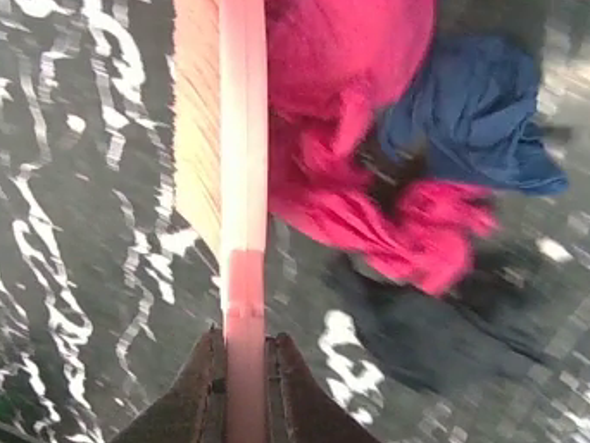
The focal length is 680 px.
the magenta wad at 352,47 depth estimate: 18.5 cm
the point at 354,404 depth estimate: 30.1 cm
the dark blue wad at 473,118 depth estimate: 19.8 cm
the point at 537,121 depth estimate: 20.5 cm
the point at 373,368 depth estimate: 28.4 cm
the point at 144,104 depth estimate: 25.8 cm
